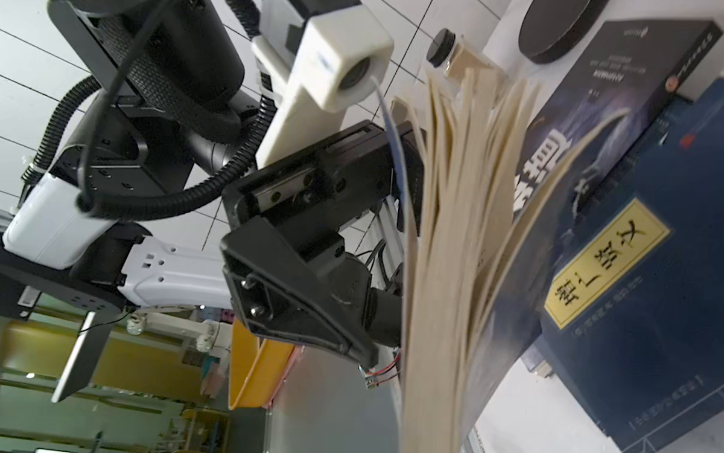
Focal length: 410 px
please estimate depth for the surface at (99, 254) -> The distance from the camera to the surface at (99, 254) is 45.6 cm.
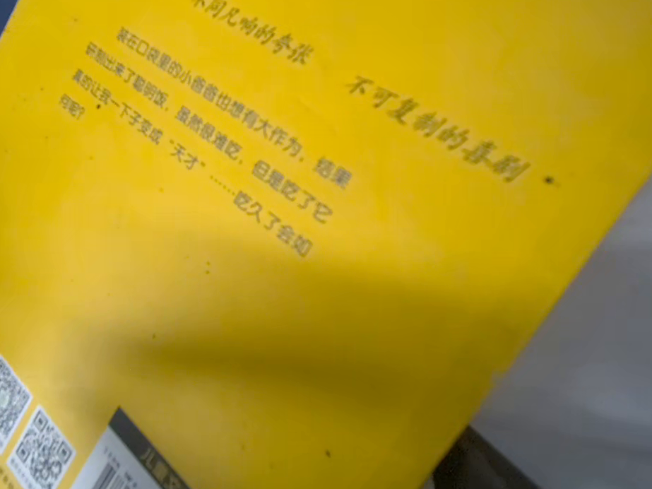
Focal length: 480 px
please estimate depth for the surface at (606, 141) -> The distance from the camera to the surface at (606, 141) is 7.9 cm.
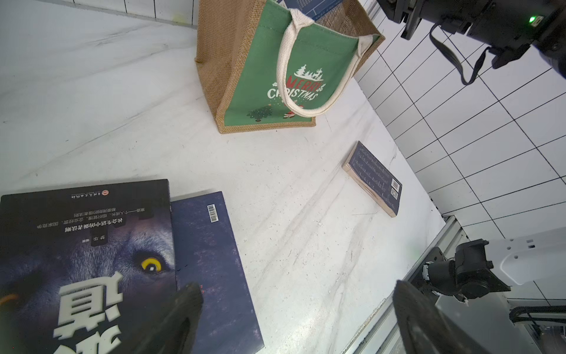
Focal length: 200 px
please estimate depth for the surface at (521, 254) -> The distance from the camera to the surface at (521, 254) is 33.7 cm.
